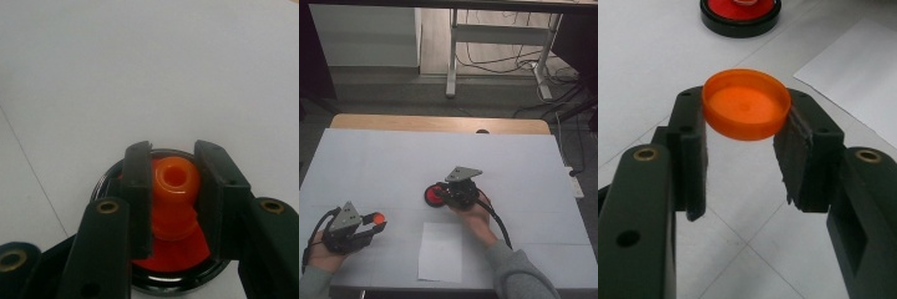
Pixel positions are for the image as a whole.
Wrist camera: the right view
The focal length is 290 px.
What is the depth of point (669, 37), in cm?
23.8
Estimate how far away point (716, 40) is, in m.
0.236
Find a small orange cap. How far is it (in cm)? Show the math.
Position in the image: (746, 104)
Edges: (703, 104), (791, 104)
Apparent size = 791 - 703 = 88 px
True size ~ 3.1 cm
Distance from the camera = focal length * true size / apparent size = 290 * 3.1 / 88 = 10.2 cm
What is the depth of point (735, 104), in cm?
10.5
